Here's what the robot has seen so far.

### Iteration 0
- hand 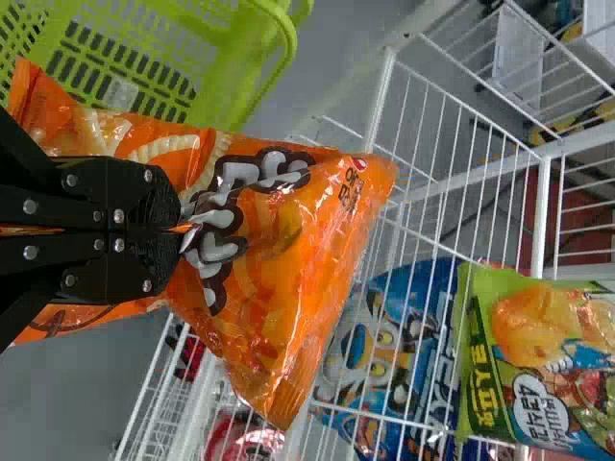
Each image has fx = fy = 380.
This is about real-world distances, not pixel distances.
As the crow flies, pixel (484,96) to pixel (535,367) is 81.7 inches.
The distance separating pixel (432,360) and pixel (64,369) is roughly 39.3 inches.
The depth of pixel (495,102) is 82.1 inches.
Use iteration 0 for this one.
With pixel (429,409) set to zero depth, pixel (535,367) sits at -3.8 inches.

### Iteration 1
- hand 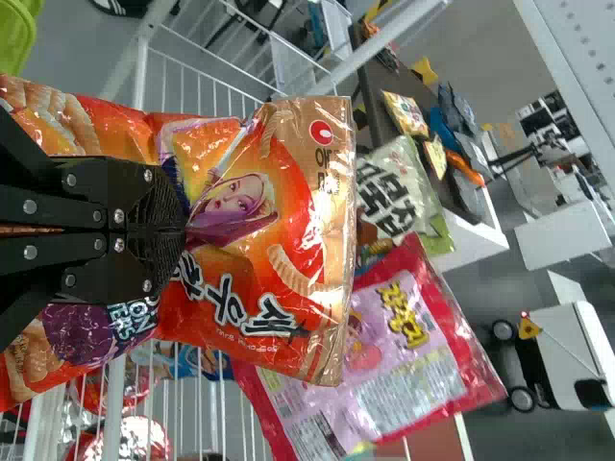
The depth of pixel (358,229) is 16.4 inches.
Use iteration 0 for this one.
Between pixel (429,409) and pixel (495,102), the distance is 83.0 inches.
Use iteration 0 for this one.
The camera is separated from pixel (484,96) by 80.5 inches.

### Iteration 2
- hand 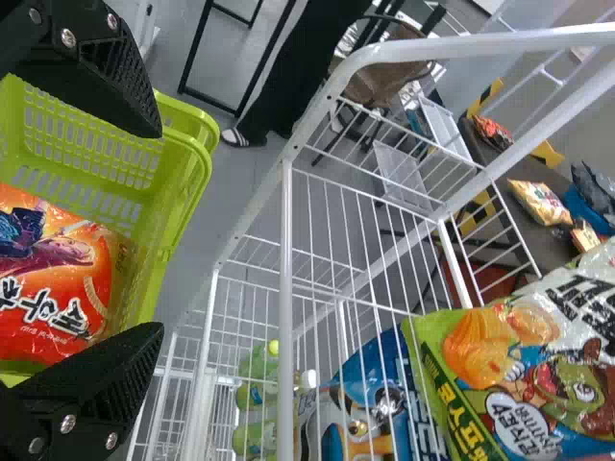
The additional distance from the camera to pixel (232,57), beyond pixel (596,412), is 84.1 inches.
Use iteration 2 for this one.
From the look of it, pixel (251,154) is 77.7 inches from the camera.
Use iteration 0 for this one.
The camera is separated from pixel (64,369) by 39.0 inches.

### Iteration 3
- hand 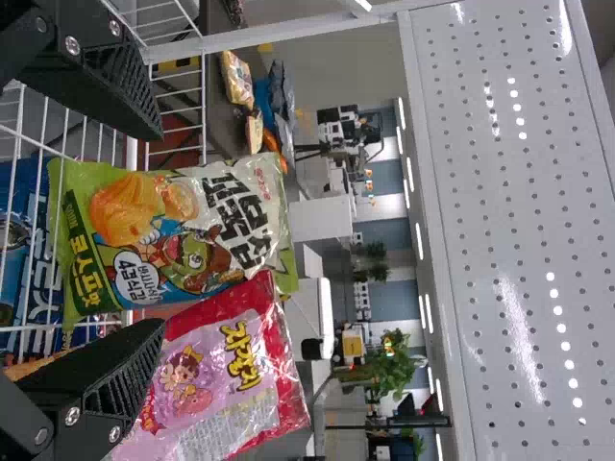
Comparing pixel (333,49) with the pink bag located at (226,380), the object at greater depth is pixel (333,49).
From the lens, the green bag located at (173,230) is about 14.3 inches away.
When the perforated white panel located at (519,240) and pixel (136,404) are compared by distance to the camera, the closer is pixel (136,404).
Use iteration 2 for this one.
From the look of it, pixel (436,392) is 13.5 inches from the camera.
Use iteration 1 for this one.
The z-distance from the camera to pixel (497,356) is 121.0 inches.
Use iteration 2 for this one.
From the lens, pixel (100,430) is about 4.8 inches away.
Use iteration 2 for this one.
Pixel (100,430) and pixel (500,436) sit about 11.5 inches from each other.
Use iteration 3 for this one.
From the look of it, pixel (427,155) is 15.9 inches from the camera.
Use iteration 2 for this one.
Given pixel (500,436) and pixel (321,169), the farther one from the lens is pixel (321,169).
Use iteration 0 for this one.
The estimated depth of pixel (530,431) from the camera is 11.4 inches.
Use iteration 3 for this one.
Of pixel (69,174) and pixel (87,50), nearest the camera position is pixel (87,50).
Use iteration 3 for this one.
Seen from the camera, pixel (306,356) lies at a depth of 128.3 inches.
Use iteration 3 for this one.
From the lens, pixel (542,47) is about 15.8 inches away.
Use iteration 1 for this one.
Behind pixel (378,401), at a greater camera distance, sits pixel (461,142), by 48.9 inches.
